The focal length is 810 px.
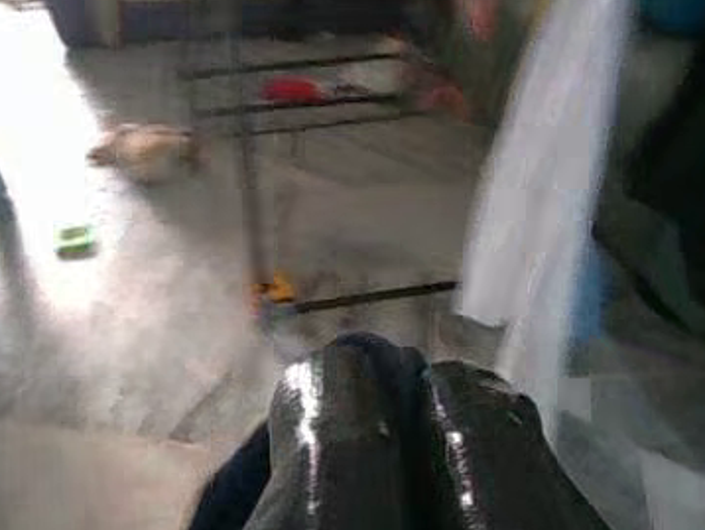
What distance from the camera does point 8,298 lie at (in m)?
1.245

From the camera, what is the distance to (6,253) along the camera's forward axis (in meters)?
1.340

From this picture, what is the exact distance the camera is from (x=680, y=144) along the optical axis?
34.02 inches

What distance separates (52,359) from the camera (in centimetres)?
113.9

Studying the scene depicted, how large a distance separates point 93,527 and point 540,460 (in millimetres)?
947

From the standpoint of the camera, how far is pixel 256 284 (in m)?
1.227

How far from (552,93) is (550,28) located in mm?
67

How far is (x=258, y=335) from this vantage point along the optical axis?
1.216 metres

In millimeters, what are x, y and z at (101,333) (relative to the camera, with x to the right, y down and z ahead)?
(-375, 104, 1191)

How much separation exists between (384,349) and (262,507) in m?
0.034

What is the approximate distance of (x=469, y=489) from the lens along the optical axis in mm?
66

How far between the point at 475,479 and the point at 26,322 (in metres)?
1.246

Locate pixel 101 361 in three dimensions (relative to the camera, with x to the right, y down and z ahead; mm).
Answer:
(-361, 139, 1143)

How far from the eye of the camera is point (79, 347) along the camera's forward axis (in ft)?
3.816

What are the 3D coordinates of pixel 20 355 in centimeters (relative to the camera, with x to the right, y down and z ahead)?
(-47.8, 13.1, 114.3)

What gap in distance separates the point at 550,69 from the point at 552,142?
6.9 centimetres

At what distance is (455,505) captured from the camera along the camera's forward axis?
65 mm
